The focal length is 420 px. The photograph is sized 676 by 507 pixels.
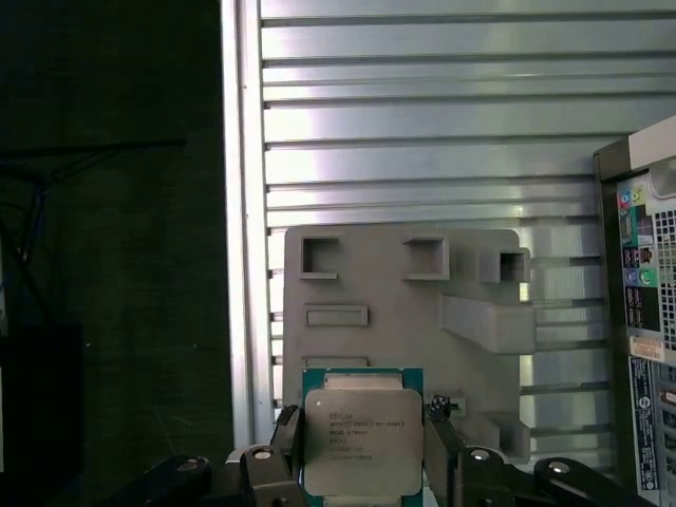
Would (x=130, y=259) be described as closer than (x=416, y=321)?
No

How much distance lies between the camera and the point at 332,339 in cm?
38.1

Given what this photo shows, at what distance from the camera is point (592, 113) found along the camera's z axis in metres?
0.40

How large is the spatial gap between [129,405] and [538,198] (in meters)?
1.23

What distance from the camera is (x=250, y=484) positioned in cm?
9.5

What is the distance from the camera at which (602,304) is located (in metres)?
0.40

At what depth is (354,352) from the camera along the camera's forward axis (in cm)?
38.1

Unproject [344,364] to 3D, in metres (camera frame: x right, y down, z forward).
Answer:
(0.007, 0.094, 0.373)

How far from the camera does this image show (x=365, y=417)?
15.0 centimetres

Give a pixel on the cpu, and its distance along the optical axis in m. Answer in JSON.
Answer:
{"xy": [362, 438], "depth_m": 0.150}

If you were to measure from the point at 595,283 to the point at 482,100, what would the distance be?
205mm

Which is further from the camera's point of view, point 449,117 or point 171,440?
point 171,440

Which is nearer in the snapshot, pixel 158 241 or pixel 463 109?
pixel 463 109

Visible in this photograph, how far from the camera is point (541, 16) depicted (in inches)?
15.78

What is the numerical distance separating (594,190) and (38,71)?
148.3 cm

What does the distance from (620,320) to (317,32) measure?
1.279 feet

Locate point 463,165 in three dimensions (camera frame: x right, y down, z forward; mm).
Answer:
(120, -89, 396)

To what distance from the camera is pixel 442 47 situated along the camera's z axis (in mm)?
398
